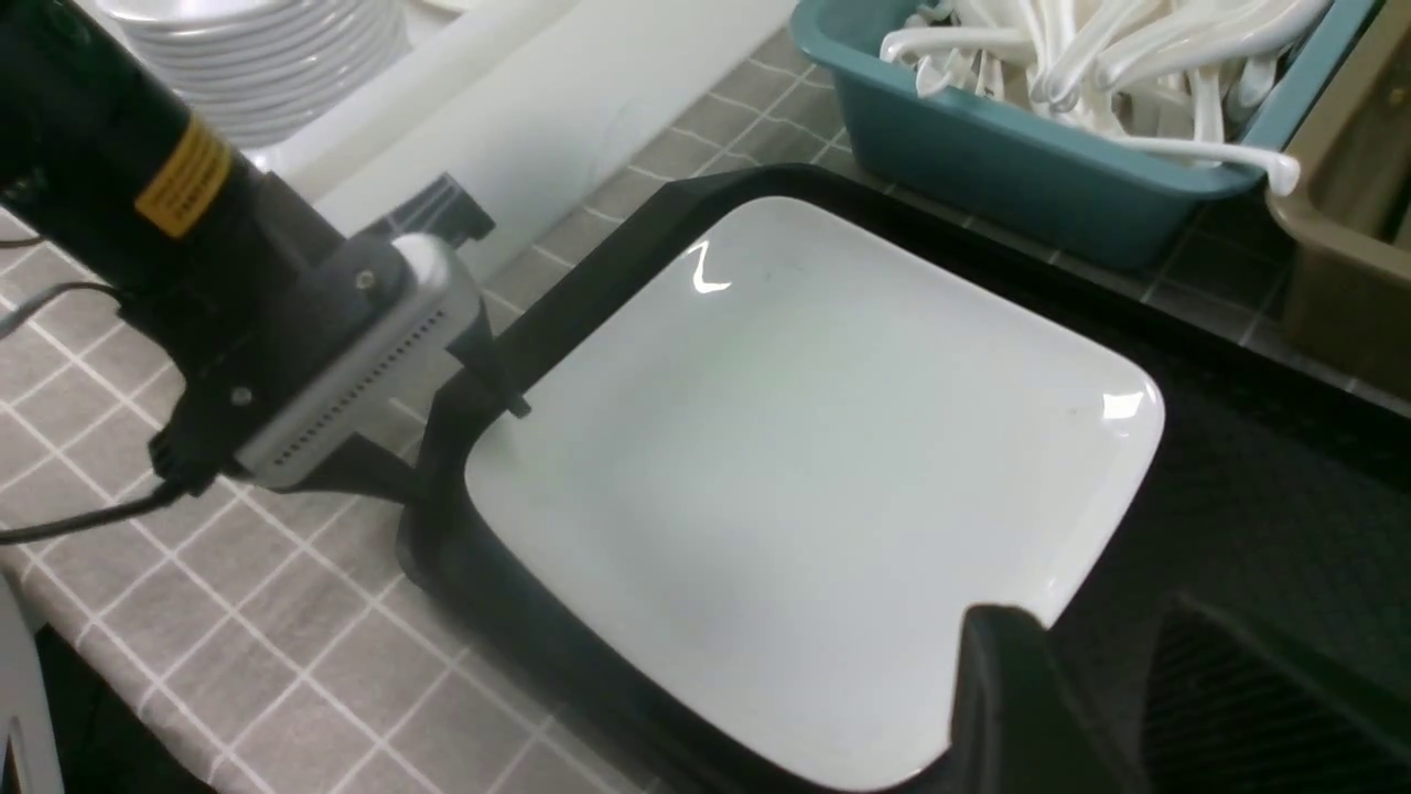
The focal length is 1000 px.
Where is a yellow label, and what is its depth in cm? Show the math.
Position in the image: (182, 178)
Edges: (156, 227), (217, 136)
Span in the image = √((217 − 156)² + (227 − 136)²) = 110 px
Physical span ≈ 3.2 cm
Depth = focal length × physical span / span in the image = 1000 × 3.2 / 110 = 29.1 cm
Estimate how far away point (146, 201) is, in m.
0.28
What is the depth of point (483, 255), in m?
0.51
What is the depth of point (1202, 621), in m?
0.10
